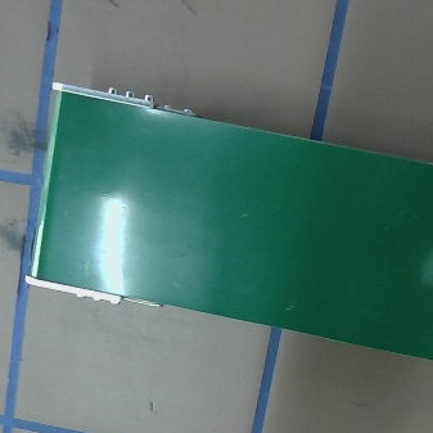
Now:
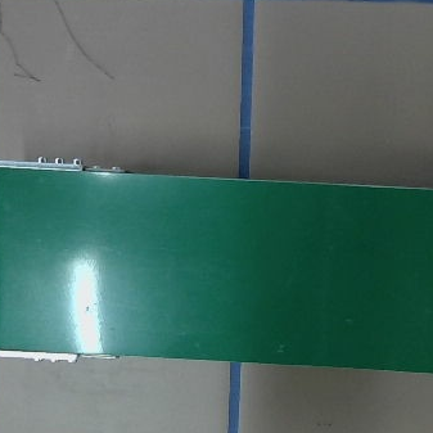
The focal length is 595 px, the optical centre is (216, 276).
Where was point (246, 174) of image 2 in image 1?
[318, 135]
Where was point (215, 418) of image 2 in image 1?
[247, 380]
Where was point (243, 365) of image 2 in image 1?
[283, 332]
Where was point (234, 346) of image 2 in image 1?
[282, 312]
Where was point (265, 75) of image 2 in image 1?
[356, 31]
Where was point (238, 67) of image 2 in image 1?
[328, 19]
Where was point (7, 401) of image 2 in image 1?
[41, 332]
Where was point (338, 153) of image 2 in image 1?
[420, 126]
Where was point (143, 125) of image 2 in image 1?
[219, 68]
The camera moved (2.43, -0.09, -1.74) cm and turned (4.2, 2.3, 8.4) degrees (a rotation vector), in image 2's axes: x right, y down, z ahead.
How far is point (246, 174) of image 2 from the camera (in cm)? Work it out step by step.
Same point in image 1: (318, 135)
Lens distortion: small
Corrected for the turn = (318, 135) rotated by (-4.2, -2.3, -8.4) degrees = (274, 170)
Shift in x = 274 - 246 = 28 px
Pixels from centre = 274 - 216 = 58 px
Depth = (focal length · move right - pixels from centre · move ahead) / shift = (595 · 2.43 - 58 · (-1.74)) / 28 = (1445.85 - (-100.92)) / 28 = 1546.77 / 28 = 55.2 cm
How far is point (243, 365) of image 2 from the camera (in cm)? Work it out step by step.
Same point in image 1: (283, 332)
Lens distortion: small
Corrected for the turn = (283, 332) rotated by (-4.2, -2.3, -8.4) degrees = (270, 367)
Shift in x = 270 - 243 = 27 px
Pixels from centre = 270 - 216 = 54 px
Depth = (focal length · move right - pixels from centre · move ahead) / shift = (595 · 2.43 - 54 · (-1.74)) / 27 = (1445.85 - (-93.96)) / 27 = 1539.81 / 27 = 57.0 cm
